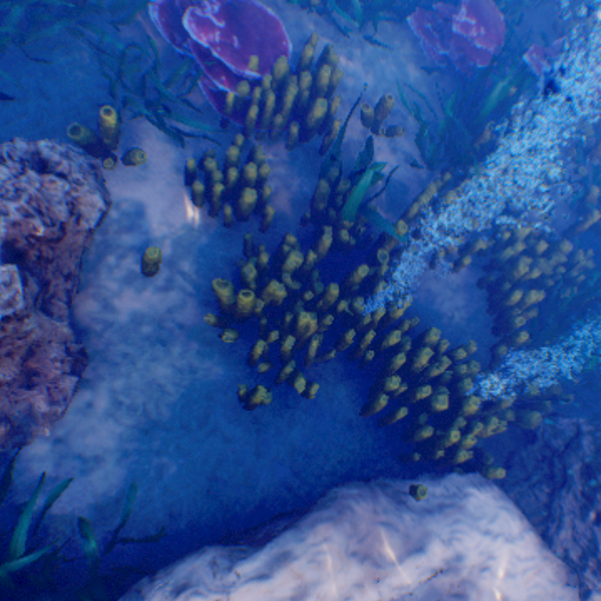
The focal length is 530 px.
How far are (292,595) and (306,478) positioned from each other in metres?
1.43

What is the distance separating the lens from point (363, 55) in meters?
7.80

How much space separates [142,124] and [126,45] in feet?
2.42

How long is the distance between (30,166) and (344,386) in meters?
3.32

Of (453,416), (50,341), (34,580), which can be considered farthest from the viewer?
(453,416)

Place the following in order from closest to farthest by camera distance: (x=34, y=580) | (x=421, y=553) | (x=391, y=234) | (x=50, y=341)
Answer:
(x=34, y=580) < (x=421, y=553) < (x=50, y=341) < (x=391, y=234)

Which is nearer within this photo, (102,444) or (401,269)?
(102,444)

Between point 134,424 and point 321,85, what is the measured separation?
13.7ft

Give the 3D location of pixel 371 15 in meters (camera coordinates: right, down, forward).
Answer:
(1.06, -3.94, 8.03)

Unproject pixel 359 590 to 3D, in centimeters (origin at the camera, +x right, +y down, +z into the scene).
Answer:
(48, 233, 401)

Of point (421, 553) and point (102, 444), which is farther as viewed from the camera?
point (102, 444)

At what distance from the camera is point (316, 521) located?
13.1ft

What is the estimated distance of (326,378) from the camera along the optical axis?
5.60m

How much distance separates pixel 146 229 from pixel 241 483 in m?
2.70

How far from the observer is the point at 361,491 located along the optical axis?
174 inches

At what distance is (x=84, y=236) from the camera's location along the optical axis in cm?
449

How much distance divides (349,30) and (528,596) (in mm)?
7431

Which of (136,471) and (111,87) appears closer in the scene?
(136,471)

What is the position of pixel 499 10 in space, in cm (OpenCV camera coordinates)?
(308, -433, 842)

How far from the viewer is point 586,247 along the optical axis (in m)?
7.14

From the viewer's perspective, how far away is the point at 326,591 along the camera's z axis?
388cm

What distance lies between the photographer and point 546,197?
7427 mm

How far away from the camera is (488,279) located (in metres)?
6.56
